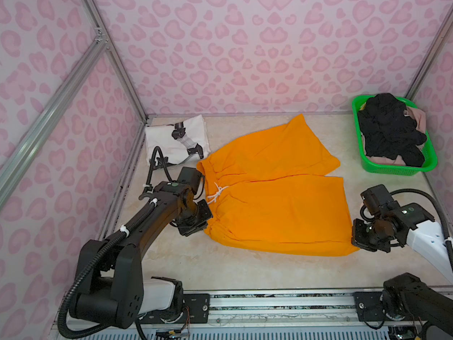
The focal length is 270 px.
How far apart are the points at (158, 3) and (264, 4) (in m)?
0.350
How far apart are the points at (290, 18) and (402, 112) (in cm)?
56.7
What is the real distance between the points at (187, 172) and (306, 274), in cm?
46.9
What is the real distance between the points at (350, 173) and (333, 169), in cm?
6.6
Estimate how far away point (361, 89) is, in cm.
117.7
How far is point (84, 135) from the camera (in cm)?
88.1
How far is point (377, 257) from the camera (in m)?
0.834
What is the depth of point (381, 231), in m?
0.653
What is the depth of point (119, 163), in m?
1.095
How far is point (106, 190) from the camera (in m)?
0.999
